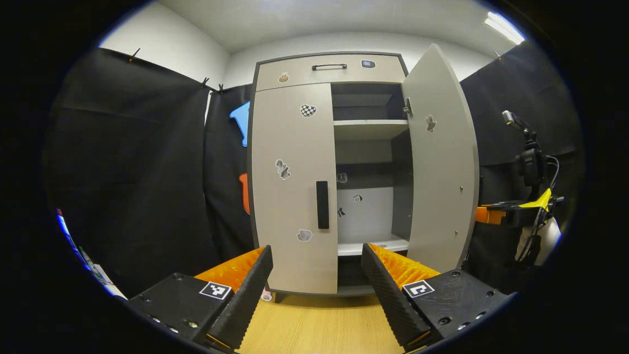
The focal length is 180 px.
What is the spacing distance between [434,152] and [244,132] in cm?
99.6

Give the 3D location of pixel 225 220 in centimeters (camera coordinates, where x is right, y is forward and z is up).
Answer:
(-56.2, 99.4, -31.8)

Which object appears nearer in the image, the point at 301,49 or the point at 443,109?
the point at 443,109

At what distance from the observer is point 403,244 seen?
1.630ft

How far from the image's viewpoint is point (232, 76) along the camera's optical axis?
1.31 m

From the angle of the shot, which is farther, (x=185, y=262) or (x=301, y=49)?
(x=301, y=49)

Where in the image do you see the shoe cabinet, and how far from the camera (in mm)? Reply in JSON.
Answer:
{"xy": [327, 71], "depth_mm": 469}

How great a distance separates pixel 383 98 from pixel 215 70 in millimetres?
1633

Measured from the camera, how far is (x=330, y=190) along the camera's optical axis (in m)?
0.48

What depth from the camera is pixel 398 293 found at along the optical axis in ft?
0.22

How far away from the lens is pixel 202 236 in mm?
854

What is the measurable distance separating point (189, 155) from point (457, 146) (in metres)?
1.14

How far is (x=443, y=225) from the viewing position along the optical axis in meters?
0.28

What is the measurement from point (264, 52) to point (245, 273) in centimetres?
192.3

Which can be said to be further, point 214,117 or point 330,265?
point 214,117

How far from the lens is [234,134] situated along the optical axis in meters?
0.99

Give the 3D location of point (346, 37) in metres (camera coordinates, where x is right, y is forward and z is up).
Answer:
(0.287, 1.162, 1.493)

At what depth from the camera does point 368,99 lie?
594 mm
